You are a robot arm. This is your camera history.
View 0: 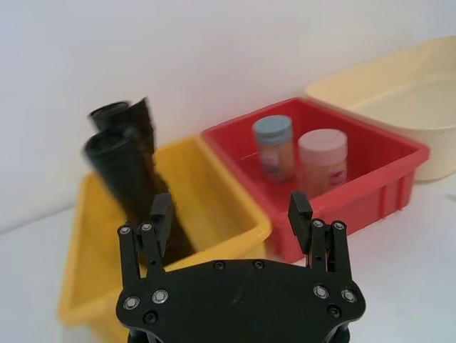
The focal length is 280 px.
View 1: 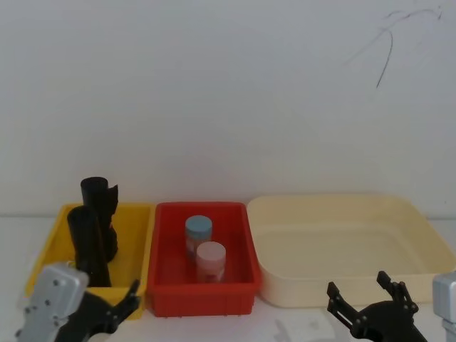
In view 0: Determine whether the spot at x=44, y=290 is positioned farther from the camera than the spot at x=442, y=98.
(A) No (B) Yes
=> (A)
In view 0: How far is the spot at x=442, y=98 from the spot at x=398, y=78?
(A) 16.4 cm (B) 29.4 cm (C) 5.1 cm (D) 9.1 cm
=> (D)
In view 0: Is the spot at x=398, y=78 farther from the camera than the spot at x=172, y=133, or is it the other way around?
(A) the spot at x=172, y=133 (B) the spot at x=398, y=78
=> (B)
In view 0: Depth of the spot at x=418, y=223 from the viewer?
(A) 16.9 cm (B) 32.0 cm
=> (B)
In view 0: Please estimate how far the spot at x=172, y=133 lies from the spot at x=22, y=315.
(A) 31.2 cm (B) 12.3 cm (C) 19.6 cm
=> (A)
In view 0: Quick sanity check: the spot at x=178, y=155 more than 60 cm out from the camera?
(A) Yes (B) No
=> (B)
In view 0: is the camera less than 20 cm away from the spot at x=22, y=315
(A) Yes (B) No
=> (B)
